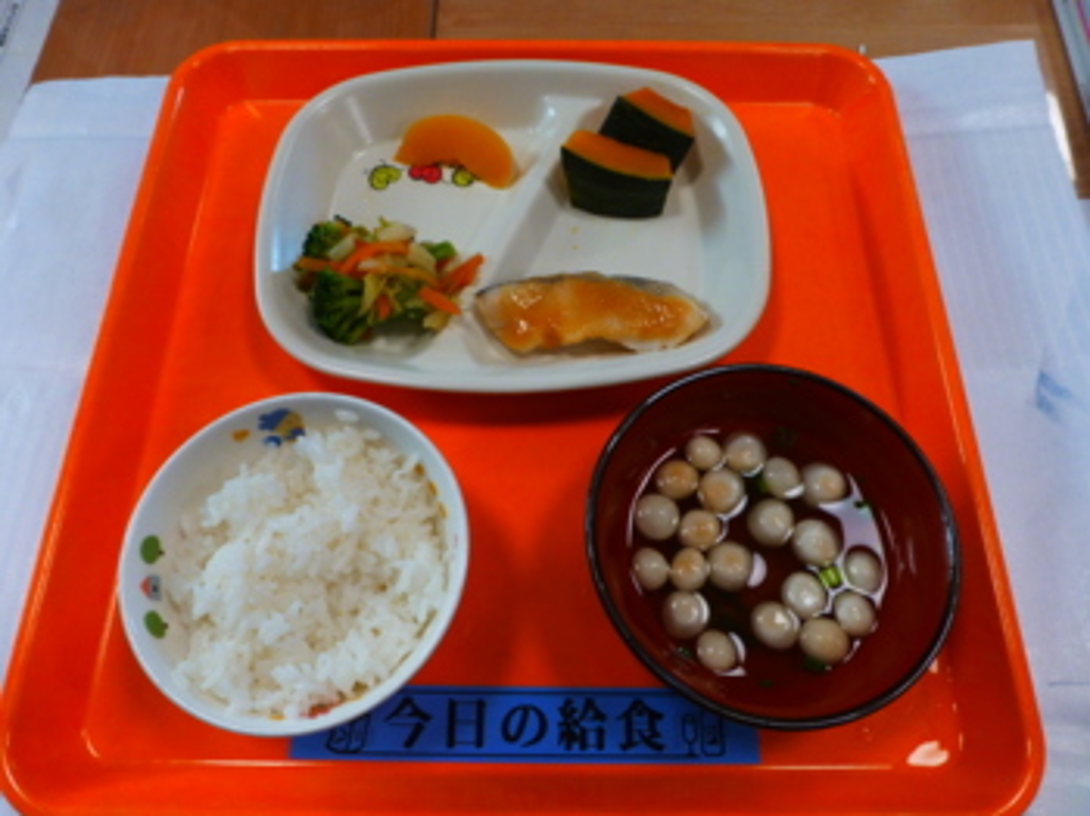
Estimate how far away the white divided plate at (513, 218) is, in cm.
33.8
